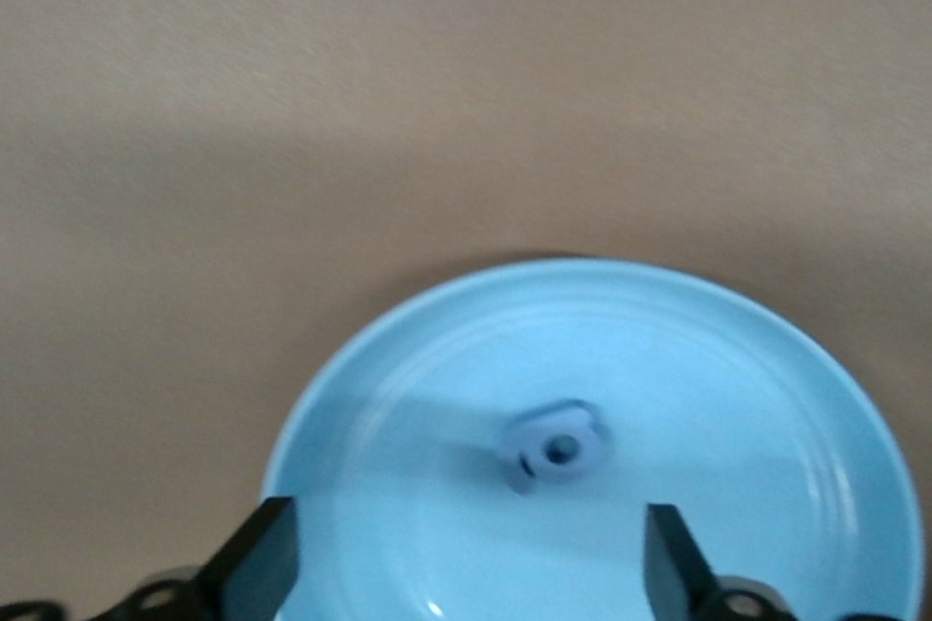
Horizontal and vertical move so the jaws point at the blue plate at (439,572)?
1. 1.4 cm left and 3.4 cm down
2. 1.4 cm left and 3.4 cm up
1. 1.4 cm left and 3.4 cm down
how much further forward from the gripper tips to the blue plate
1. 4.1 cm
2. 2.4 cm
1. 4.1 cm
